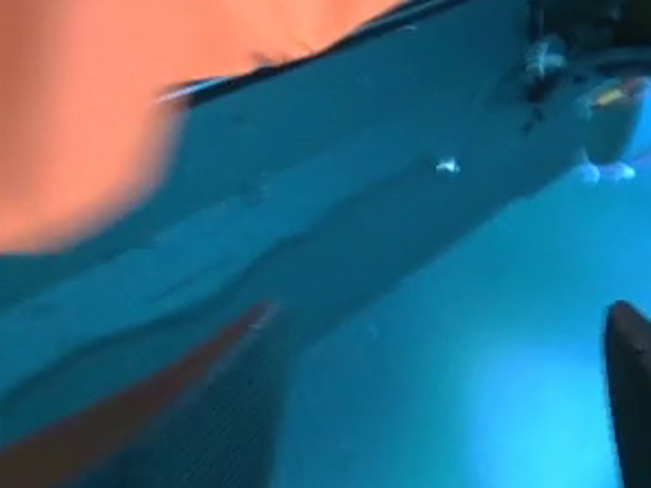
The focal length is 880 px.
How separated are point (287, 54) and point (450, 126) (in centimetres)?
11.8

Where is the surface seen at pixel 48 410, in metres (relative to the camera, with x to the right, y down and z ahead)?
(-0.091, 0.055, 0.313)

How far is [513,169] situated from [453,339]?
0.102 m

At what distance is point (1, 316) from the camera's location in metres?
0.294

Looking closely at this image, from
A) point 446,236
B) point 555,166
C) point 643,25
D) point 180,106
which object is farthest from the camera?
point 555,166

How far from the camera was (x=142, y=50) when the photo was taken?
0.304 meters

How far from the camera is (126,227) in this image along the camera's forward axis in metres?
0.318

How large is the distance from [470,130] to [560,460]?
0.301 m

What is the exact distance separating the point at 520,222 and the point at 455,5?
0.480 feet

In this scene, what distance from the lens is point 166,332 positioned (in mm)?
341

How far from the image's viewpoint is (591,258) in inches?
23.21

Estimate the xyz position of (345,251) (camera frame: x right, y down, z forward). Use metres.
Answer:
(0.010, 0.003, 0.403)

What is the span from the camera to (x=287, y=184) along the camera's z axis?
1.204 feet

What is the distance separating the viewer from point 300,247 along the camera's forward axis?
15.04 inches

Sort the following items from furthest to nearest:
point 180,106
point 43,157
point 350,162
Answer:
point 350,162 > point 180,106 > point 43,157

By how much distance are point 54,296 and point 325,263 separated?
126 millimetres

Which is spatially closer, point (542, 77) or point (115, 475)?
point (115, 475)

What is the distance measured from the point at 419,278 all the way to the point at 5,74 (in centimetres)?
23.6

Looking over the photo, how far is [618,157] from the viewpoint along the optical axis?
583 mm

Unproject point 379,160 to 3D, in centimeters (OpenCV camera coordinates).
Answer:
(2.5, -3.9, 40.5)

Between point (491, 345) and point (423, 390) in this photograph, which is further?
point (491, 345)

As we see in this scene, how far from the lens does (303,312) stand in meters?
0.391

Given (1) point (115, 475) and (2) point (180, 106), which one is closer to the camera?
(1) point (115, 475)
